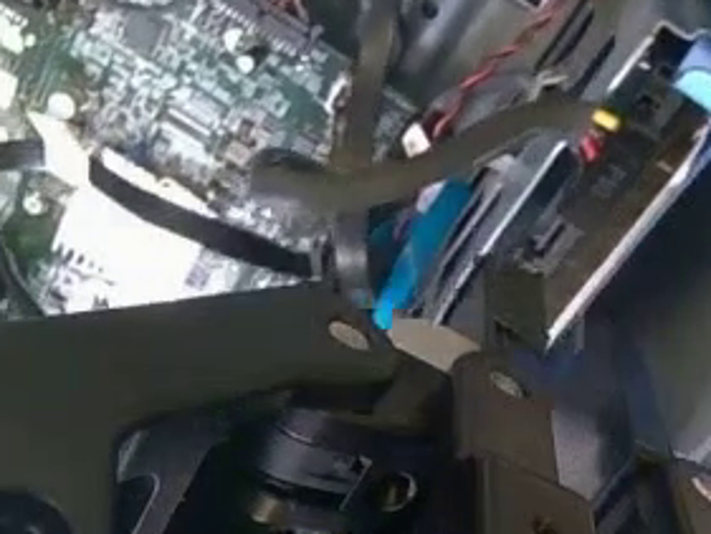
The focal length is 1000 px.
pixel [613, 428] or pixel [626, 191] in front = pixel [613, 428]
nearest to cam (pixel [231, 110]|pixel [148, 360]) = pixel [148, 360]
farther of pixel [666, 327] and pixel [110, 107] = pixel [110, 107]
pixel [304, 393] distance to camera = 0.100 m
